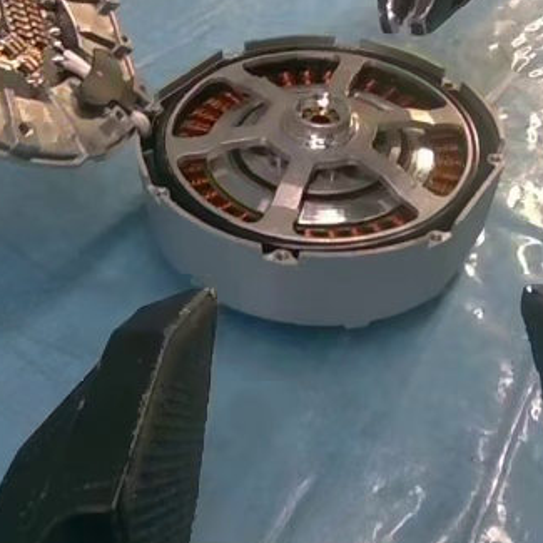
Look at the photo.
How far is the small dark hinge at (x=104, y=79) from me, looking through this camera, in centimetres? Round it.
The depth is 16 centimetres.

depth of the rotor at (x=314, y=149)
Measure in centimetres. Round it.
Estimated at 16 centimetres.

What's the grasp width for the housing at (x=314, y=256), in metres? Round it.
0.09 metres wide.

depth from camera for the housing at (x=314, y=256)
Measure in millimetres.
The depth is 138 millimetres.

